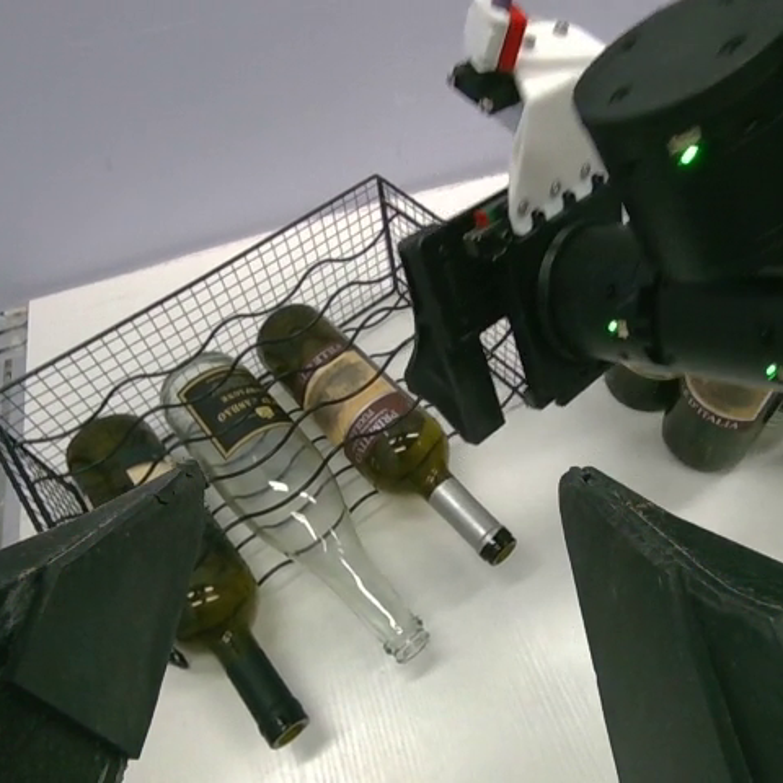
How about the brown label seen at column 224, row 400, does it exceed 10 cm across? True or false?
false
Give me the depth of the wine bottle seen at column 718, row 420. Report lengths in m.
Approximately 0.477 m.
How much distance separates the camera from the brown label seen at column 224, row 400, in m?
The depth is 0.508 m.
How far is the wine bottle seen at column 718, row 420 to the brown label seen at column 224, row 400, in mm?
The distance is about 381 mm.
